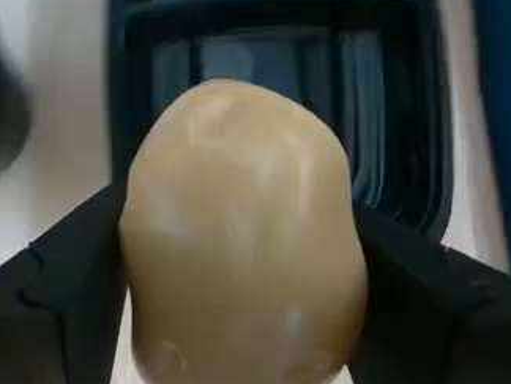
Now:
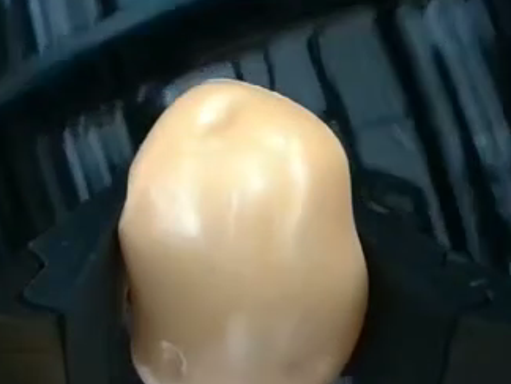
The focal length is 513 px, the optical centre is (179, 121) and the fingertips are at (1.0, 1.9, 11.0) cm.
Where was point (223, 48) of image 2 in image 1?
[248, 27]
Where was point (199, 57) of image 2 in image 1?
[234, 29]
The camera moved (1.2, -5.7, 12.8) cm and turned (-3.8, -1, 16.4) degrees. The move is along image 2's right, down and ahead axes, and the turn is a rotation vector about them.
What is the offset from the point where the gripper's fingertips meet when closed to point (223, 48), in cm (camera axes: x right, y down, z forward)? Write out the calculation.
In image 1: (248, 27)
Lens distortion: small
Corrected for the turn = (248, 27) rotated by (3.8, 1, -16.4) degrees = (223, -26)
Disparity in y = -26 - 48 = -74 px
Pixels from centre = -26 - 121 = -147 px
Depth = (focal length · move down - pixels from centre · move ahead) / disparity = (513 · (-5.7) - (-147) · 12.8) / (-74) = (-2924.1 - (-1881.6)) / (-74) = -1042.5 / (-74) = 14.1 cm
Right of the camera = (x - centre x) · depth / focal length = (223 - 179) · 14.1 / 513 = 1.2 cm
Down from the camera = (y - centre y) · depth / focal length = (48 - 121) · 14.1 / 513 = -2.0 cm
Offset = (right, down, depth) - fingertips = (1.2, -2.0, 14.1) - (1.0, 1.9, 11.0) = (0.2, -3.9, 3.1) cm
Between the fingers? no
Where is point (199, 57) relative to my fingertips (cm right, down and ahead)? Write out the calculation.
In image 1: (234, 29)
Lens distortion: small
Corrected for the turn = (234, 29) rotated by (3.8, 1, -16.4) degrees = (210, -20)
Disparity in y = -20 - 57 = -77 px
Pixels from centre = -20 - 121 = -141 px
Depth = (focal length · move down - pixels from centre · move ahead) / disparity = (513 · (-5.7) - (-141) · 12.8) / (-77) = (-2924.1 - (-1804.8)) / (-77) = -1119.3 / (-77) = 14.5 cm
Right of the camera = (x - centre x) · depth / focal length = (199 - 179) · 14.5 / 513 = 0.6 cm
Down from the camera = (y - centre y) · depth / focal length = (57 - 121) · 14.5 / 513 = -1.8 cm
Offset = (right, down, depth) - fingertips = (0.6, -1.8, 14.5) - (1.0, 1.9, 11.0) = (-0.4, -3.7, 3.5) cm
Between the fingers? no
